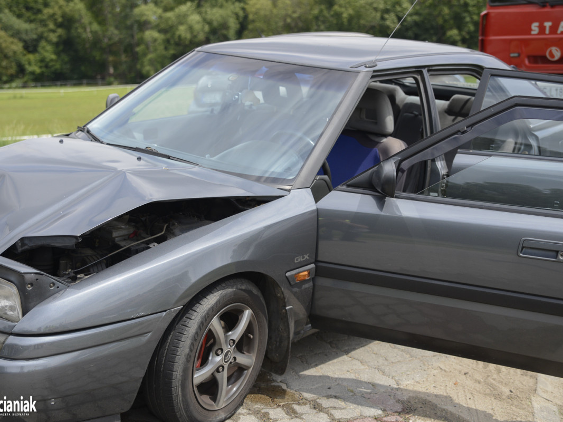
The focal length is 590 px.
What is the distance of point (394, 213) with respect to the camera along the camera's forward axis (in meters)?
2.78

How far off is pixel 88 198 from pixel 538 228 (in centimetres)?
199

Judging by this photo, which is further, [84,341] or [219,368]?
[219,368]

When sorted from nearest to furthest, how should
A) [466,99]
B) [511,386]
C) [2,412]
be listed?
[2,412], [511,386], [466,99]

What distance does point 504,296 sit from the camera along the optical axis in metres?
2.65

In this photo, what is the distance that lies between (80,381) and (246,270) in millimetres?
818

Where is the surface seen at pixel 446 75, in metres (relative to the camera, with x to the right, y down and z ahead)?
(1.12, -0.92, 3.99)

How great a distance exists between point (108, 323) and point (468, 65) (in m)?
3.11

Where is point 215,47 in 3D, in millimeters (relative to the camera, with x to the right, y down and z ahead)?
(-443, -1097, 3948)

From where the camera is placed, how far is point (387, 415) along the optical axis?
2.91 meters

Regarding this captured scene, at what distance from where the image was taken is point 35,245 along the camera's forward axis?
2.36 metres

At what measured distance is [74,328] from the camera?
6.83ft

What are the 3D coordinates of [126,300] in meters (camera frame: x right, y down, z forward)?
(-0.58, 0.34, 2.19)

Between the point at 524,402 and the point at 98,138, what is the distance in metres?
2.83

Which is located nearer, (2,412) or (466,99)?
(2,412)

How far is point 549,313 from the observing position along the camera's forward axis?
103 inches

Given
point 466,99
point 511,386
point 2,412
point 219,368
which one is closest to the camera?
point 2,412

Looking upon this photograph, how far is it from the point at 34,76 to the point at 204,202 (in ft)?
262

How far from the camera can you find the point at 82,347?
2.09 metres

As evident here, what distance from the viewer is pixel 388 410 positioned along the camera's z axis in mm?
2963

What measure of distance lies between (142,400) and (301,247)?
1021mm

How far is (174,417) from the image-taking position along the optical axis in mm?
2484

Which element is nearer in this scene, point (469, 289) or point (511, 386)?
point (469, 289)
